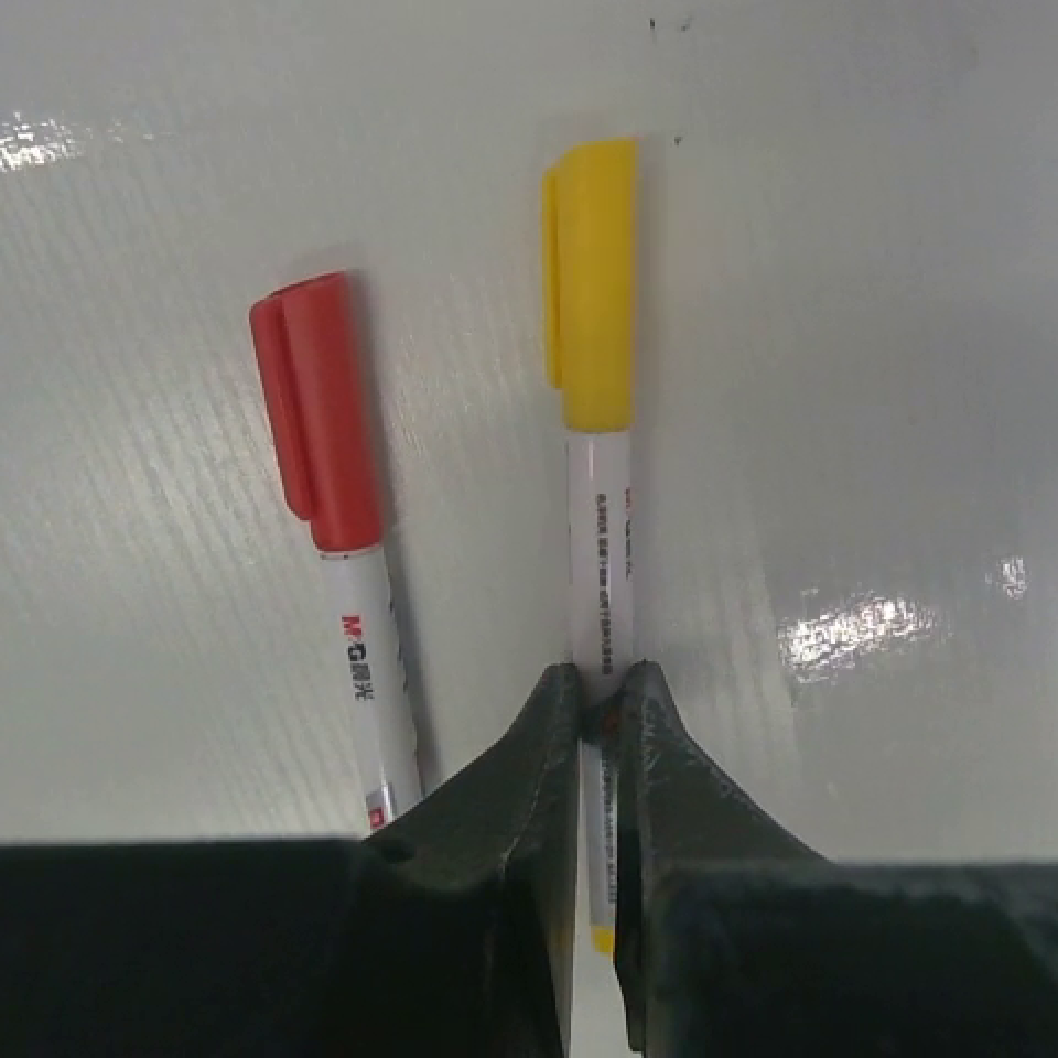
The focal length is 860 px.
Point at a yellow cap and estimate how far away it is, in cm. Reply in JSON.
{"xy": [587, 188], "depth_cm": 12.2}
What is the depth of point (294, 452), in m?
0.13
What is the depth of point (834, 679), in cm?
16.0
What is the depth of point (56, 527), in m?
0.14
